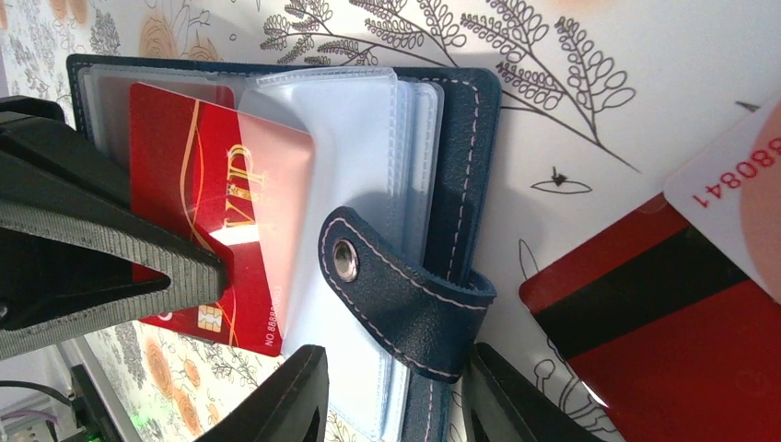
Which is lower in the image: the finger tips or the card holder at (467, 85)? the finger tips
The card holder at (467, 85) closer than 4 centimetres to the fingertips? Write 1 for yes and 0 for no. 0
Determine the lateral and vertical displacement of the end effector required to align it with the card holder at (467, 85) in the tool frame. right 1.3 centimetres, up 6.3 centimetres
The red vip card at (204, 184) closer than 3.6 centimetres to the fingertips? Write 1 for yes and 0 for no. 0
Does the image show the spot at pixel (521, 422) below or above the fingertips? below
